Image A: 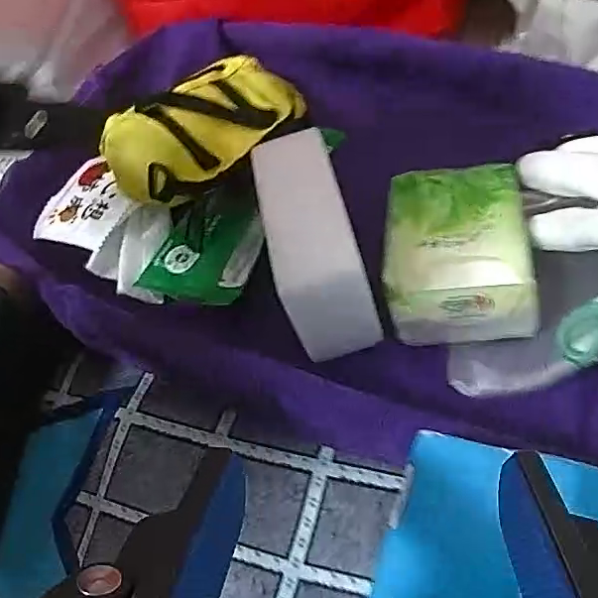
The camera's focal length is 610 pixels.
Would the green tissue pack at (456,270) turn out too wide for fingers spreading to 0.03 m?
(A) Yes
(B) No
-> (A)
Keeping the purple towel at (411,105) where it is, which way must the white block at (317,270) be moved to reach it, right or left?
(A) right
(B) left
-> (A)
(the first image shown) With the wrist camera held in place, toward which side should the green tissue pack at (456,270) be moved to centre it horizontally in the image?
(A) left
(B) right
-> (A)
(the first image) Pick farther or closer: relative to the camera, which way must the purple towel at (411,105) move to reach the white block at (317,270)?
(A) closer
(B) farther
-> (A)
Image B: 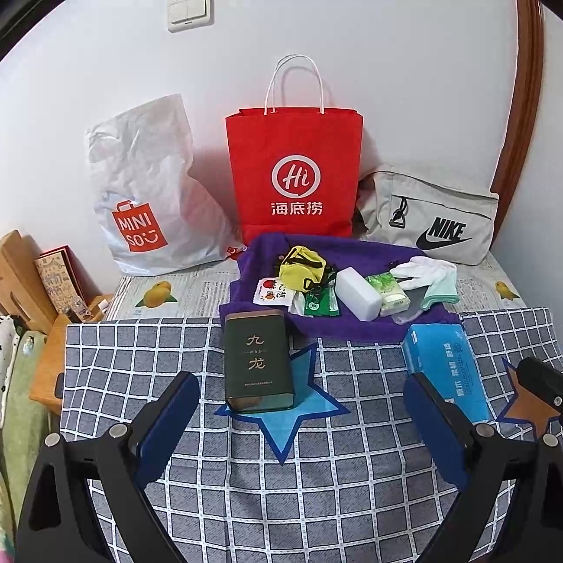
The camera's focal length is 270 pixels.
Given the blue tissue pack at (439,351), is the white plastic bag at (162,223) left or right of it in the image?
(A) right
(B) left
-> (B)
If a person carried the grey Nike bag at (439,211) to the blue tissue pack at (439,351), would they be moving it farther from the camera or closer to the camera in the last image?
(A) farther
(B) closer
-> (B)
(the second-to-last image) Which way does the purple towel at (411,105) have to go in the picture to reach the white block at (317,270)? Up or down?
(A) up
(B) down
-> (B)
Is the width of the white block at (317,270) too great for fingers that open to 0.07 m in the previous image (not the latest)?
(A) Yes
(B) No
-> (B)
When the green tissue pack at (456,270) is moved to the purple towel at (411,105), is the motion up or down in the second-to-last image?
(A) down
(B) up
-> (B)
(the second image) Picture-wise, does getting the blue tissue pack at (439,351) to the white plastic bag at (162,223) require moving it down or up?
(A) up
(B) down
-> (A)
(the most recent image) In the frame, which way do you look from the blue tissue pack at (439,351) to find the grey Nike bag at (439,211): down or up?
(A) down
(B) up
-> (B)
